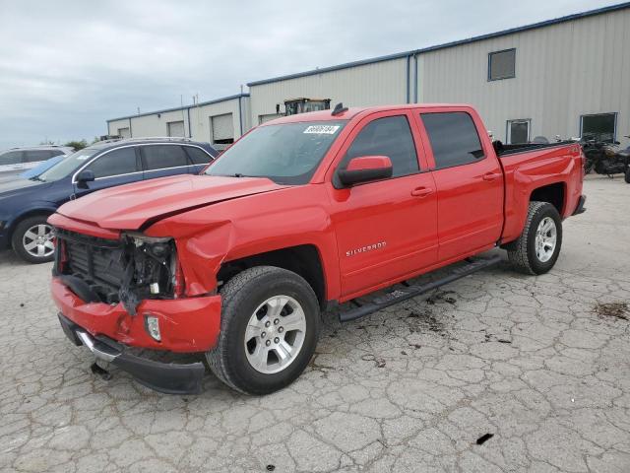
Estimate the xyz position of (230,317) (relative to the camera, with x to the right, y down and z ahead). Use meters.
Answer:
(-0.49, 0.48, 2.88)

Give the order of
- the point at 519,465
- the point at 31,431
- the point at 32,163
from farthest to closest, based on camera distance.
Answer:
the point at 32,163 → the point at 31,431 → the point at 519,465

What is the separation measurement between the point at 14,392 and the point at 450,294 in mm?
3868

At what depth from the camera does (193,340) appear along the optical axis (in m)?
2.78

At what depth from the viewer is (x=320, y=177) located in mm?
3428

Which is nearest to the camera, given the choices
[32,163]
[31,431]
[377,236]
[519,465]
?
[519,465]

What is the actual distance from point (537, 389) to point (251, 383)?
1818 mm

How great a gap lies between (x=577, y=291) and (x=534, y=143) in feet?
6.59

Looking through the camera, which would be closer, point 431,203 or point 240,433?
point 240,433

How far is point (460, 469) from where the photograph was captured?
242 centimetres

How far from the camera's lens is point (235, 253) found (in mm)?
2922

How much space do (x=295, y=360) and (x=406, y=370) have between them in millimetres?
812

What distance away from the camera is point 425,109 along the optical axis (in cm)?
435

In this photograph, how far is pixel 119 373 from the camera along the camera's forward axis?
11.8 feet

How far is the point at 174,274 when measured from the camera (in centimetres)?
280

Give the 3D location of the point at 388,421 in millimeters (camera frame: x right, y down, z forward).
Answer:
(428, 1077, 2859)

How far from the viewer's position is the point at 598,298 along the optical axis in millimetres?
4695

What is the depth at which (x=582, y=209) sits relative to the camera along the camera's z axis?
6070mm

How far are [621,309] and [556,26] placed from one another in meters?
16.3

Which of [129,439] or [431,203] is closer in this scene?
[129,439]

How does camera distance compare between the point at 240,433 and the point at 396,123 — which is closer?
the point at 240,433

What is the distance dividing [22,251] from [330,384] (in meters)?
5.88

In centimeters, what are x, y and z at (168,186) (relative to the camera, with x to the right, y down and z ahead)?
(-108, -37, 362)
